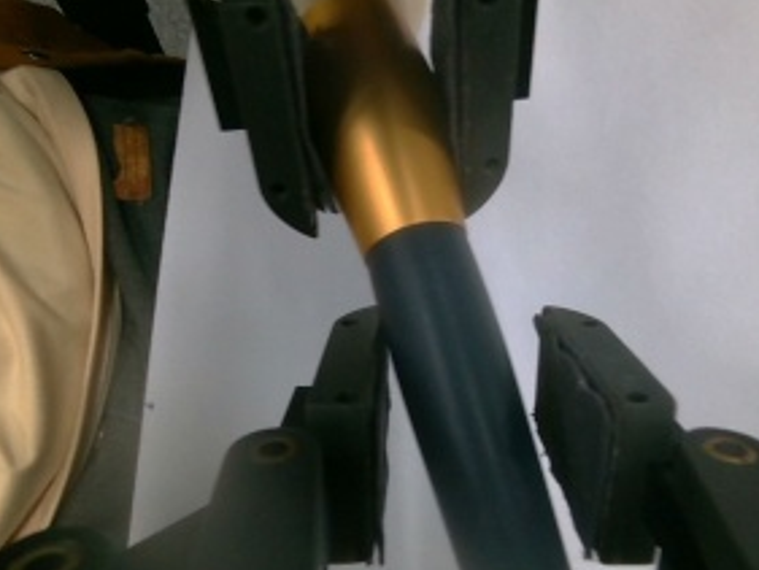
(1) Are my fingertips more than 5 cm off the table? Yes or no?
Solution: Yes
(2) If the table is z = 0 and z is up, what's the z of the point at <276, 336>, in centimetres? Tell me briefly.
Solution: Its height is 0.0 cm.
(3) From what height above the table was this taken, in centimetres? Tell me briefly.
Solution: The camera is at 18.2 cm.
